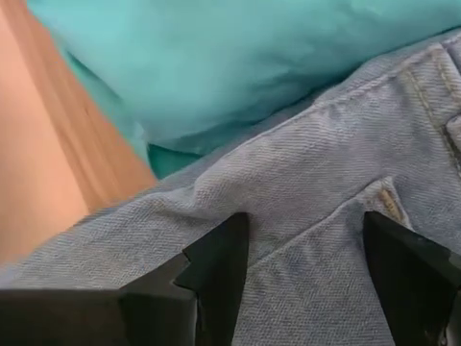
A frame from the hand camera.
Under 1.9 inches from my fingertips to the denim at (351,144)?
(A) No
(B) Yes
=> (B) Yes
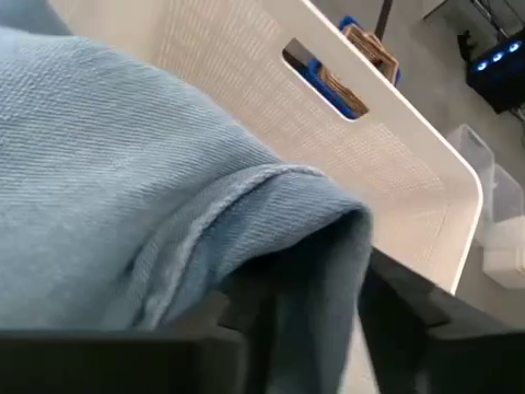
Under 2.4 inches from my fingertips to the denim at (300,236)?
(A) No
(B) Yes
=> (B) Yes
